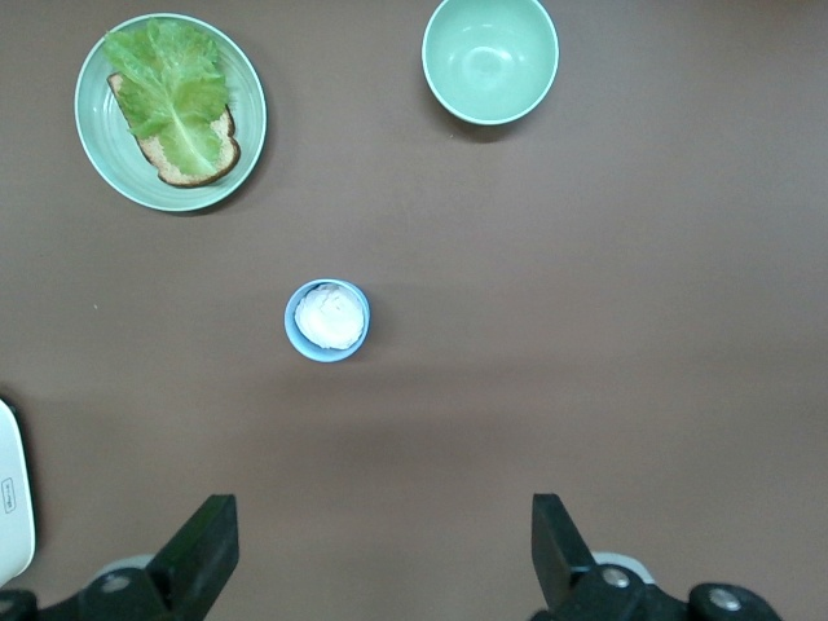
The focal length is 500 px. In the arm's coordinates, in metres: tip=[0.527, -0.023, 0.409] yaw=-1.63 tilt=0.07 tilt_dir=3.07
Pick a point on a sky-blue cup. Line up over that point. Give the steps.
Sky-blue cup: pixel (305, 348)
Going straight down, the gripper lands at: (409, 314)
Gap right in the picture ≈ -0.108 m
Gap up in the picture ≈ -0.024 m
Picture right, in the arm's axes = (cos(yaw), sin(yaw)) = (cos(-1.63), sin(-1.63)) = (-0.059, -0.998)
Picture up, in the arm's axes = (-sin(yaw), cos(yaw)) = (0.998, -0.059)
Move = gap right × picture right + gap up × picture up = -0.108 × (-0.059, -0.998) + (-0.024) × (0.998, -0.059) = (-0.018, 0.109) m
New position = tip + move = (0.527, -0.023) + (-0.018, 0.109) = (0.509, 0.086) m
Length of the move = √((-0.018)² + 0.109²) = 0.110 m
Lined up before the move (within 0.02 m)? 0.110 ≥ 0.02, so no
